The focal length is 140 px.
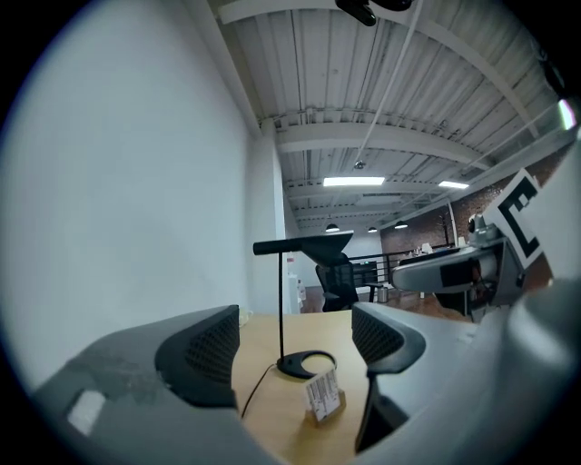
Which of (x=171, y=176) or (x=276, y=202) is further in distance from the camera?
(x=276, y=202)

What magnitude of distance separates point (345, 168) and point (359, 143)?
121.1 centimetres

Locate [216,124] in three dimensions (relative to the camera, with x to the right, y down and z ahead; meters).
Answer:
(-0.531, -0.763, 0.707)

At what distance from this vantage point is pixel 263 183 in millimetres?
1310

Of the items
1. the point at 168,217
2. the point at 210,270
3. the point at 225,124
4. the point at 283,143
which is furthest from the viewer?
the point at 283,143

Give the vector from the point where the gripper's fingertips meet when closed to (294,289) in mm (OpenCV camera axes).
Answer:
(-10, 663, 1706)

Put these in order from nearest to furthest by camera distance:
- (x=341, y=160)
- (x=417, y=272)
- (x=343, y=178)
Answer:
1. (x=417, y=272)
2. (x=343, y=178)
3. (x=341, y=160)

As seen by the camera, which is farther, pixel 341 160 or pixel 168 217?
pixel 341 160

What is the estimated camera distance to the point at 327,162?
2524mm

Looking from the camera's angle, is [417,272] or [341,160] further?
[341,160]

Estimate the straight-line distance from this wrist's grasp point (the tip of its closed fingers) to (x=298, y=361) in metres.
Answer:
0.458

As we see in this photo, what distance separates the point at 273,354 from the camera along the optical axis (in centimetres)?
44.0

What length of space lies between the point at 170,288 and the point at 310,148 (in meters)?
2.057

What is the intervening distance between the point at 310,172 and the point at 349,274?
2.330 metres

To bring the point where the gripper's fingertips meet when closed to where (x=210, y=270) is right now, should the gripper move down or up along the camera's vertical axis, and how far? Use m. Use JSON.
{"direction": "down", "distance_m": 0.122}

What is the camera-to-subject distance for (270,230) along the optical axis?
4.039 ft

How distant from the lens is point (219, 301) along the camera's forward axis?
0.676 meters

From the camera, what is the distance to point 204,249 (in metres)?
0.629

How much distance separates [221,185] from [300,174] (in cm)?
246.0

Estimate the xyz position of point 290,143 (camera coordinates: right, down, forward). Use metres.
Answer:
(-0.050, -1.236, 1.602)

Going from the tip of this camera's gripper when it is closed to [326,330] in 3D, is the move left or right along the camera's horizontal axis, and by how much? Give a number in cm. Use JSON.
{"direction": "right", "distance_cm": 15.1}

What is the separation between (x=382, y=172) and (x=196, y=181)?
3666mm

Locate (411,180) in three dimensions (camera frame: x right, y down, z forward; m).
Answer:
(3.317, -1.615, 3.051)

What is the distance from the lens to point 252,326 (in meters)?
0.672

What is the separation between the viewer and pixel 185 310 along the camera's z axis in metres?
0.440

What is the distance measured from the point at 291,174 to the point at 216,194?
8.141 ft

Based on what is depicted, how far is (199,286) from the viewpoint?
0.549m
